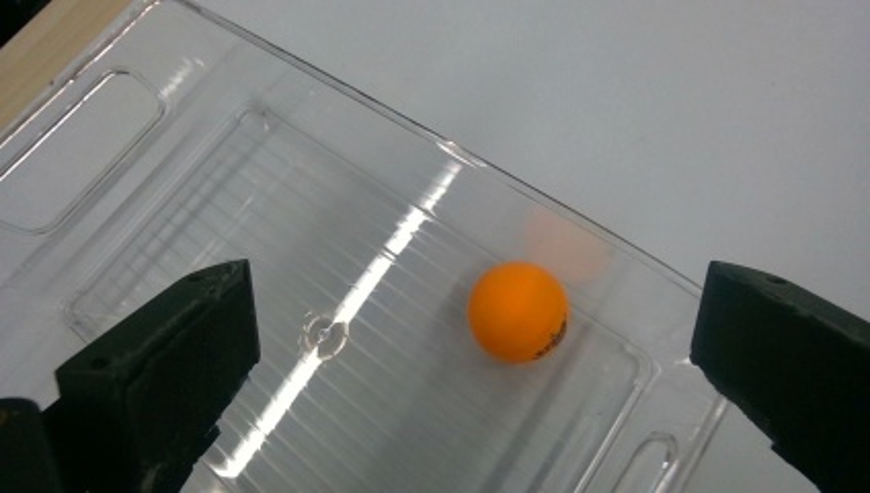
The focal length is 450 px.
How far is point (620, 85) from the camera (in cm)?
24.0
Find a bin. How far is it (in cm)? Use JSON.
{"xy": [134, 124], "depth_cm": 27.3}
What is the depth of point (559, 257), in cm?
21.6
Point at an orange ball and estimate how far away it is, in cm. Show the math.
Location: (518, 311)
Endpoints: (519, 261), (519, 362)
Apparent size = 362 − 261 = 101 px
Physical size ≈ 3.9 cm
Distance from the camera = focal length × physical size / apparent size = 450 × 3.9 / 101 = 17.4 cm
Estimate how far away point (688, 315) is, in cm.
20.1
